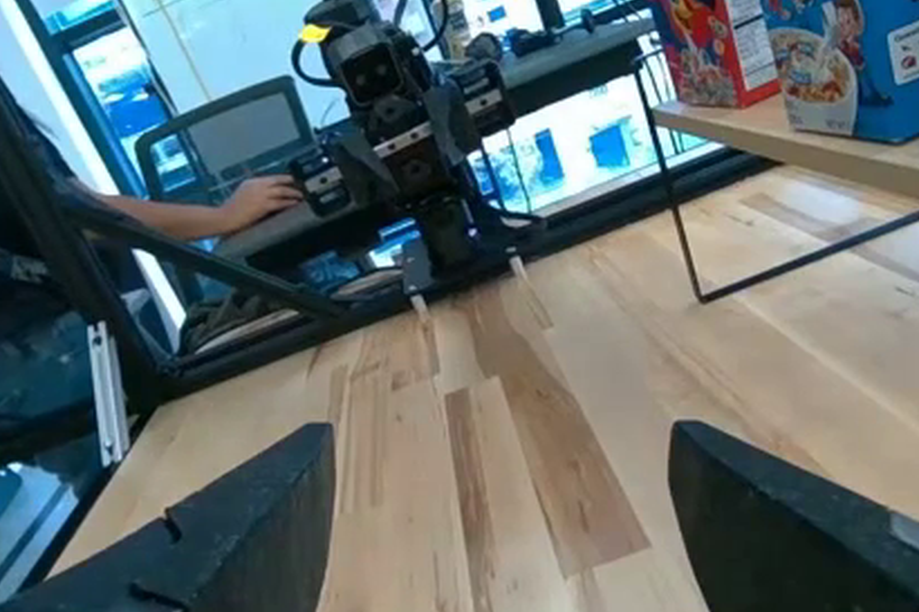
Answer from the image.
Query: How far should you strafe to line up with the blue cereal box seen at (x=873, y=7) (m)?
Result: right by 0.133 m
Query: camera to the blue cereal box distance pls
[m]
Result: 0.242 m
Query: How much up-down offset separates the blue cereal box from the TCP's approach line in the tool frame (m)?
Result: up by 0.071 m
